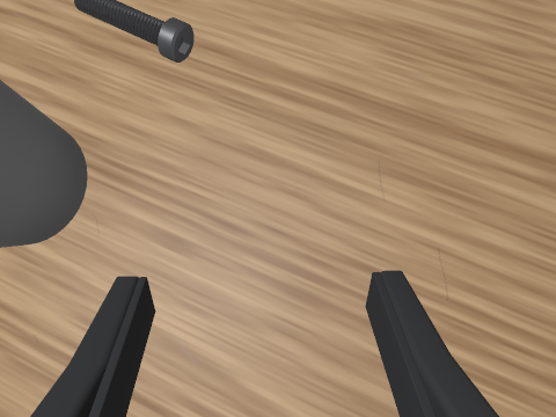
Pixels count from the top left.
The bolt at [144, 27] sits 177 mm from the camera.
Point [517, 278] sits 159 mm from the camera.
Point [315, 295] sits 166 mm from the camera.
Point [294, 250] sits 169 mm from the camera.
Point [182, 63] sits 188 mm from the camera.
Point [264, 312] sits 167 mm from the camera.
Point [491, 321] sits 158 mm from the camera.
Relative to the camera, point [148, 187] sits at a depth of 180 mm.
